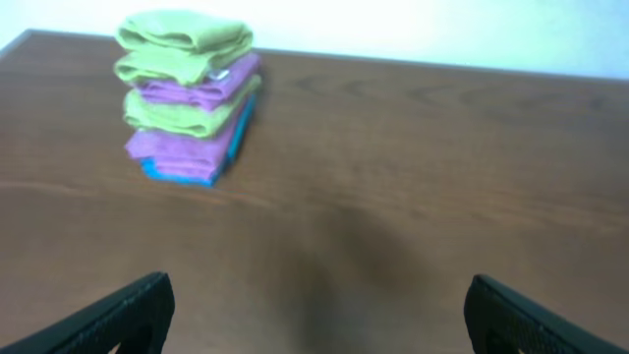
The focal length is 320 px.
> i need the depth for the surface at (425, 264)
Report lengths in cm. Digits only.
35.5
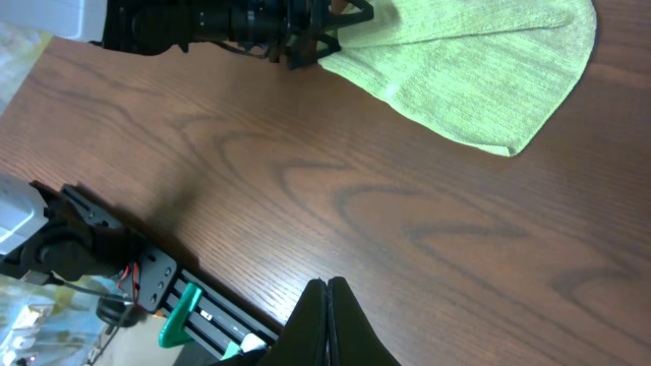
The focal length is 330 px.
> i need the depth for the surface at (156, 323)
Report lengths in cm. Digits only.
43.4
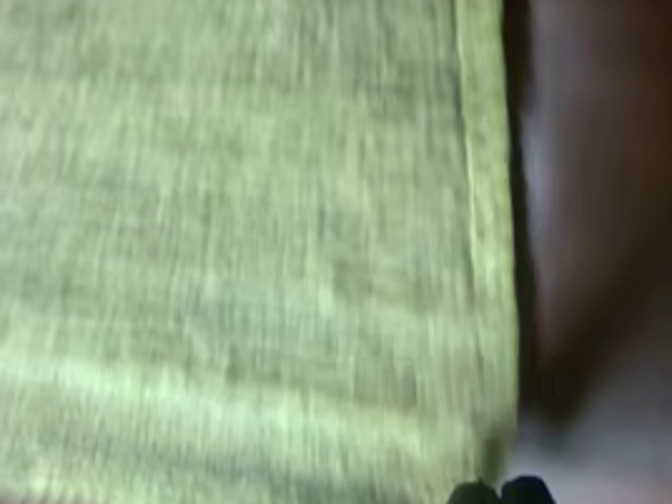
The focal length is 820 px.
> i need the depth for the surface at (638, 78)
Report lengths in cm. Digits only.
6.4
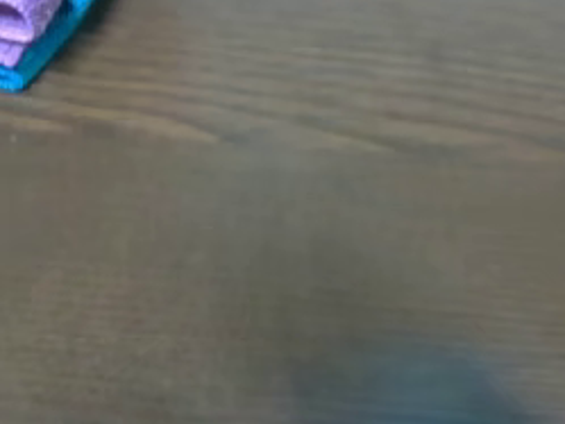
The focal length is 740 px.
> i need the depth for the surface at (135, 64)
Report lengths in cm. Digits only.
35.1
